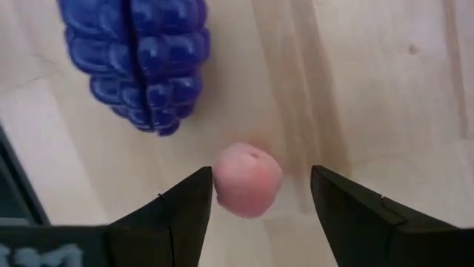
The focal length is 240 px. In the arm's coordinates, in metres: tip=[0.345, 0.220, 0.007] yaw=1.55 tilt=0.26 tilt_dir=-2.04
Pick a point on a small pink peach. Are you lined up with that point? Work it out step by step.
Small pink peach: pixel (248, 180)
Going straight down, the gripper lands at: (260, 175)
Gap right in the image ~ -0.004 m
Gap up in the image ~ 0.001 m
Image right, in the arm's axes = (cos(yaw), sin(yaw)) = (cos(1.55), sin(1.55)) = (0.021, 1.000)
Image up, in the arm's axes = (-sin(yaw), cos(yaw)) = (-1.000, 0.021)
Move = gap right * image right + gap up * image up = -0.004 * (0.021, 1.000) + 0.001 * (-1.000, 0.021) = (-0.001, -0.004) m
Goal = tip + move = (0.345, 0.220) + (-0.001, -0.004) = (0.344, 0.216) m
Length of the move = sqrt((-0.001)**2 + (-0.004)**2) = 0.004 m
Lined up (within 0.02 m)? 0.004 < 0.02, so yes
